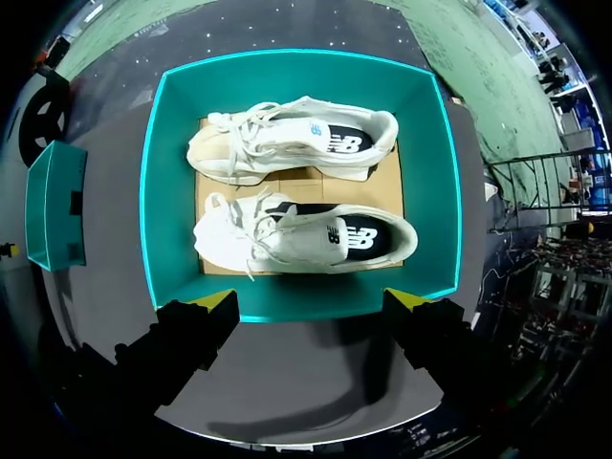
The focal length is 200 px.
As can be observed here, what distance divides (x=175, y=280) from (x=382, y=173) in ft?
1.171

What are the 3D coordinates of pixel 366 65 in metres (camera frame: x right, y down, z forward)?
(0.071, -0.196, 0.195)

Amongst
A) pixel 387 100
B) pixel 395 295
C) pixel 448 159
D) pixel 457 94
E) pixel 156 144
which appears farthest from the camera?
pixel 457 94

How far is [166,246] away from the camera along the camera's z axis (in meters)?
0.205

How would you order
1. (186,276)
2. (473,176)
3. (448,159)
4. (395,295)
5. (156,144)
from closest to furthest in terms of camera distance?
(395,295) < (156,144) < (448,159) < (186,276) < (473,176)

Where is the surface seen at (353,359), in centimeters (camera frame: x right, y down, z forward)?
(8.6, 28.0, 33.2)

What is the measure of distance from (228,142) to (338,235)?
17.6cm

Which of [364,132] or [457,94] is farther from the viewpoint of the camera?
[457,94]

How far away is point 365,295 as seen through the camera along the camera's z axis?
222 mm

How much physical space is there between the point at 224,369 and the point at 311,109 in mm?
487

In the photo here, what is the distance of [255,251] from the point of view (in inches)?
8.92

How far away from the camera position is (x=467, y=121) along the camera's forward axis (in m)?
0.355

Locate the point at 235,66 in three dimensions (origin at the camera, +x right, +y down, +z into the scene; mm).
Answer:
(-92, -189, 184)

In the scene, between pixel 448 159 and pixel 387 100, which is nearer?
pixel 448 159

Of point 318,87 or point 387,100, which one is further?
point 387,100

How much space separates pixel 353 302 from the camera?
0.667ft

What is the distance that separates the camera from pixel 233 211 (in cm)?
24.8

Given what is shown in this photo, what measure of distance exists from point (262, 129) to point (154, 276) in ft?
0.706

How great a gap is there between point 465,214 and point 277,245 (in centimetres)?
40.3

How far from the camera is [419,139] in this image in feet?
0.856

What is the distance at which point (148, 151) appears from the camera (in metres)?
0.163

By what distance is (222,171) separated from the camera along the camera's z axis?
246mm

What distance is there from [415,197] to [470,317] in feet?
1.357
